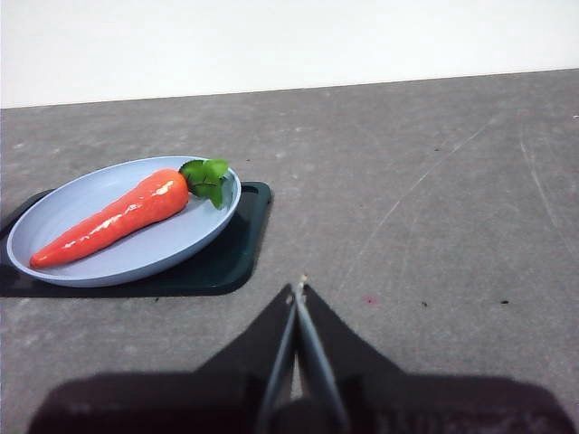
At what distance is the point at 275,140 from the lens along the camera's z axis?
0.537 meters

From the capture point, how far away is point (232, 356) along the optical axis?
0.084m

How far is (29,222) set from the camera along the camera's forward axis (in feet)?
1.180

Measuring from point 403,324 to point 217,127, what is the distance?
426 millimetres

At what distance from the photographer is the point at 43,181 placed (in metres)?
0.493

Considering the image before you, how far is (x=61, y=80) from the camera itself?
740 millimetres

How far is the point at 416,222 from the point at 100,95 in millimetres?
650

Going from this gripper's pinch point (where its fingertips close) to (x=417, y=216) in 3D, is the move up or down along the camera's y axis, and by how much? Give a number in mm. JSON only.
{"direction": "up", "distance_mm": 29}

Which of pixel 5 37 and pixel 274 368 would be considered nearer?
pixel 274 368

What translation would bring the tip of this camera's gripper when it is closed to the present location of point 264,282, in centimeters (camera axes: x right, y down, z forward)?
(-2.5, 2.1, 18.7)

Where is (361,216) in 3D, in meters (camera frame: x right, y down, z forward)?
(0.059, 0.001, 0.372)

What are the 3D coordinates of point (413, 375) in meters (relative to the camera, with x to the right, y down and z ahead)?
(0.017, 0.023, 0.058)

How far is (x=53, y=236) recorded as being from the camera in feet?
1.187

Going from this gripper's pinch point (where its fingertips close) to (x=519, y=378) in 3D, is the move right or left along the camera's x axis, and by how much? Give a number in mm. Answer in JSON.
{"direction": "right", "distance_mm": 122}

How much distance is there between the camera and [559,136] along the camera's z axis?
0.468m

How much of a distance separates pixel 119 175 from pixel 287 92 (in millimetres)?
368

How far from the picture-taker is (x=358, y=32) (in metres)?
0.665

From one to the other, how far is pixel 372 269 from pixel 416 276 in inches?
1.28

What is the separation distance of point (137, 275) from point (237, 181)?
0.399 feet

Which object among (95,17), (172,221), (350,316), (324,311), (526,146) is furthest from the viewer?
(95,17)

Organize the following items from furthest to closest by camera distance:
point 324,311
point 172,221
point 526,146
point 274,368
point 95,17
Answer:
point 95,17 > point 526,146 > point 172,221 > point 324,311 > point 274,368

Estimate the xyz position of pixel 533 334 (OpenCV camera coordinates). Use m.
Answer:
(0.144, 0.073, 0.249)

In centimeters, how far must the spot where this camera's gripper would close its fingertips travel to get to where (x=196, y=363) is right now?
15.8

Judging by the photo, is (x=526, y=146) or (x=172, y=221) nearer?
(x=172, y=221)

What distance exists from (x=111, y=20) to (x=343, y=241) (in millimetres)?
595

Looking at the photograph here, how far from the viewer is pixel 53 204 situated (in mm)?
387

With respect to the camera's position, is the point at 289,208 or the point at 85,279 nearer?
the point at 85,279
